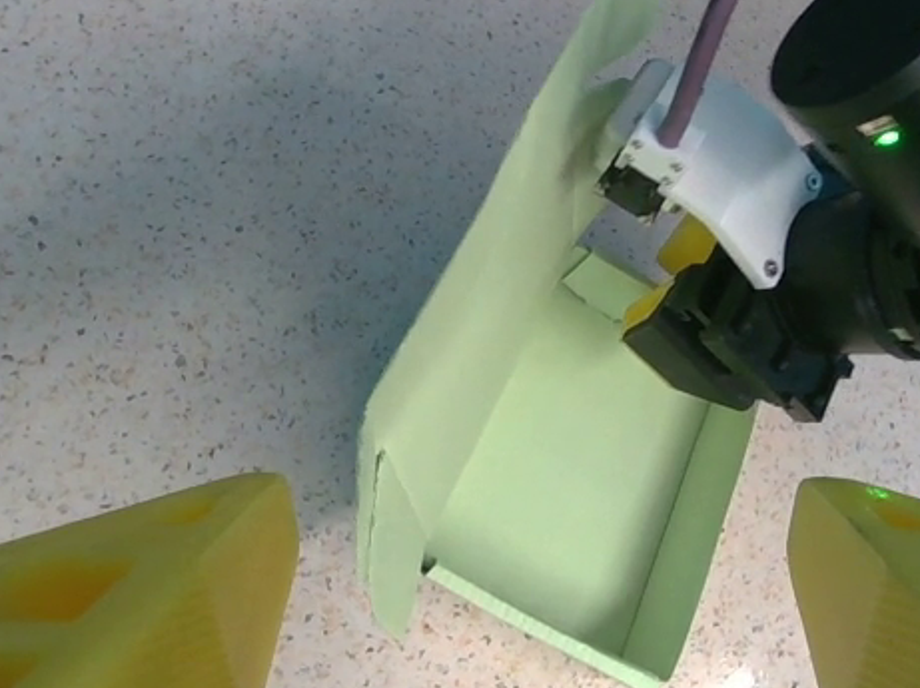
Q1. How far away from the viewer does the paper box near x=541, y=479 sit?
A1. 345 mm

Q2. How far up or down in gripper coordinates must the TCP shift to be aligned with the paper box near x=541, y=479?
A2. down: 183 mm

